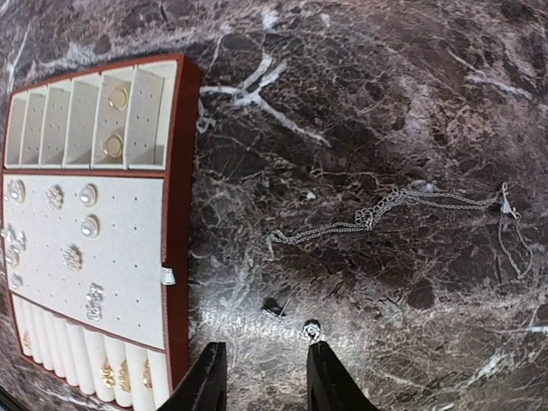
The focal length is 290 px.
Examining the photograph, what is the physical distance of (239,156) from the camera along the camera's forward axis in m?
0.145

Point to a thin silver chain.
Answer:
(385,208)

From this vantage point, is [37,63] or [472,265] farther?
[37,63]

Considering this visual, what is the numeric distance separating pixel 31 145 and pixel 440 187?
0.250 metres

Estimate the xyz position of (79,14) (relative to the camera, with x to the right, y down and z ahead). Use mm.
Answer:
(-145, -148, 161)

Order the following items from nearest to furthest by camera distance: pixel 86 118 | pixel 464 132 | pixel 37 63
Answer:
pixel 464 132, pixel 86 118, pixel 37 63

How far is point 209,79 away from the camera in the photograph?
5.75 inches

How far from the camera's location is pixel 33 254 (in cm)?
14.9

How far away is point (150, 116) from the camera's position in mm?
142

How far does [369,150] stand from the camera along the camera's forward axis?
134 millimetres

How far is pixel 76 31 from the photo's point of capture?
0.531ft

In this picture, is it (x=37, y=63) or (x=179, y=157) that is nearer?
(x=179, y=157)

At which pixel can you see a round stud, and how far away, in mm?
(312, 330), 144 mm

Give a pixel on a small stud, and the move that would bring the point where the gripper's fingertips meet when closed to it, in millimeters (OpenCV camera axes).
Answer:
(274, 309), offset (4, 2, 53)

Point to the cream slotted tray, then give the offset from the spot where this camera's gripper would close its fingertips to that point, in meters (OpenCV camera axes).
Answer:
(128, 257), offset (-0.068, -0.027, 0.040)

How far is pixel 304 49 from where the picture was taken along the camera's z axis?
0.137m

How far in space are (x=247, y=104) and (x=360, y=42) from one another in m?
0.069

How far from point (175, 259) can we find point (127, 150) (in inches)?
2.35

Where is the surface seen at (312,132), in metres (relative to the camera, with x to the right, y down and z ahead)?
(0.022, -0.036, 0.139)

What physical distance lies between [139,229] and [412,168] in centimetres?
13.6

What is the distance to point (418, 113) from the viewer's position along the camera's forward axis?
5.07 inches
